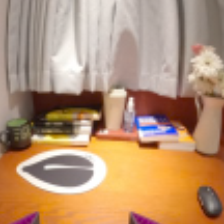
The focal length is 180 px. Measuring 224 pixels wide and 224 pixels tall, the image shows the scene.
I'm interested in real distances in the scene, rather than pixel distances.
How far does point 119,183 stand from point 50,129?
348 millimetres

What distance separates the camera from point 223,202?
37.6 centimetres

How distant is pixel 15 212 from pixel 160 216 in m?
0.33

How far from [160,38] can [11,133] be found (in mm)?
649

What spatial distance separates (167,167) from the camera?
533 mm

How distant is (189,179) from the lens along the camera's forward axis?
474mm

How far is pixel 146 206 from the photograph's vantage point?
1.223 feet

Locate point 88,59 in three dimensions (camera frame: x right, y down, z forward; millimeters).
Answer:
(-73, -177, 582)

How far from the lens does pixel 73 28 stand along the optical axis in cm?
55.8

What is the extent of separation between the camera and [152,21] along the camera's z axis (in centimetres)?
69.0

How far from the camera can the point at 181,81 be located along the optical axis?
68.4 cm

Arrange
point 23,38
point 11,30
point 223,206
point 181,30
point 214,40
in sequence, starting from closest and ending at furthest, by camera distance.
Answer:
point 223,206 → point 11,30 → point 23,38 → point 181,30 → point 214,40

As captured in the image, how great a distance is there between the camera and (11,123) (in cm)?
56.7

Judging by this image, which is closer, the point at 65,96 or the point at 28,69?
the point at 28,69

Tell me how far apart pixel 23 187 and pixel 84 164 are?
0.622 ft

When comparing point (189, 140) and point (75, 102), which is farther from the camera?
point (75, 102)

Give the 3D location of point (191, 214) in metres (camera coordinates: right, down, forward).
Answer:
(0.199, 0.224, 0.344)
